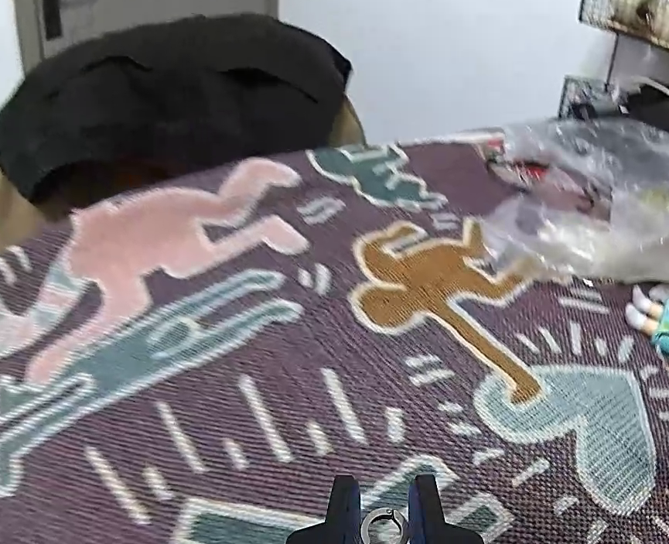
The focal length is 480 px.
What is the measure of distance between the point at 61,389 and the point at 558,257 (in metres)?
0.334

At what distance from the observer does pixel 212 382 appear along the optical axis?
0.844 ft

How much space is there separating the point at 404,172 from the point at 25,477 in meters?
0.414

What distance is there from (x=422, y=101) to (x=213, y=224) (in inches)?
36.06

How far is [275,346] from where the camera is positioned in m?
0.281

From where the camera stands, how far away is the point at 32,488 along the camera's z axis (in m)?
0.197

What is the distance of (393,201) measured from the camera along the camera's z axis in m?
0.431

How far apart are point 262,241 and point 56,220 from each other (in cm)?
30.2

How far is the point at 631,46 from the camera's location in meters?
0.654

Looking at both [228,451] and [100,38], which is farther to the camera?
[100,38]

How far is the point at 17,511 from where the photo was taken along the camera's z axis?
185 millimetres

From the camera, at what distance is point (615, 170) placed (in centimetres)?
37.6

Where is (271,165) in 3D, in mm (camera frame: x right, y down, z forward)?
(-58, -99, 431)

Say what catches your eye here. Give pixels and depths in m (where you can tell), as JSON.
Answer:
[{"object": "small silver ring", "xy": [385, 533]}, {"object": "black garment", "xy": [168, 100], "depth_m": 0.554}, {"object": "patterned purple blanket", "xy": [254, 386], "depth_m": 0.255}]

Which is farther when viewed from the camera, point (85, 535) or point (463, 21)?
point (463, 21)

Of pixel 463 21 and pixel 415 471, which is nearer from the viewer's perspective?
pixel 415 471

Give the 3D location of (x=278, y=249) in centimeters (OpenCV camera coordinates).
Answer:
(-4.4, -1.8, 36.9)

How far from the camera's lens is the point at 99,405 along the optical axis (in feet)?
0.798
